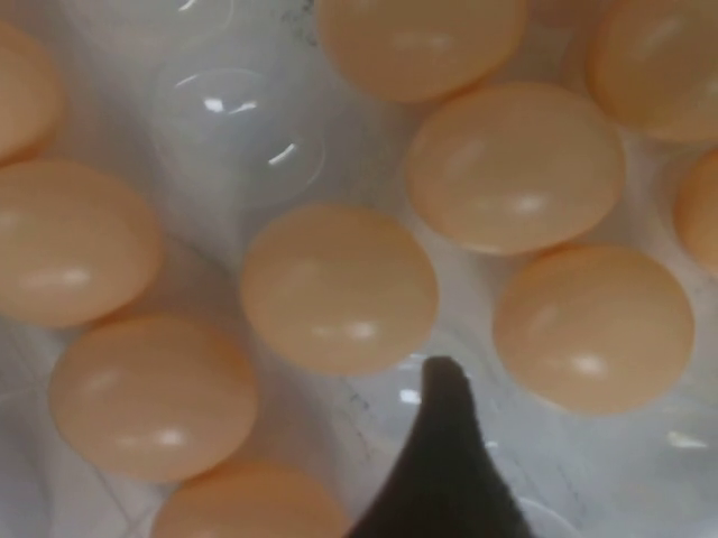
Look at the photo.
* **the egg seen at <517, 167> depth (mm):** 177
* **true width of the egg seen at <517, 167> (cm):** 5.7
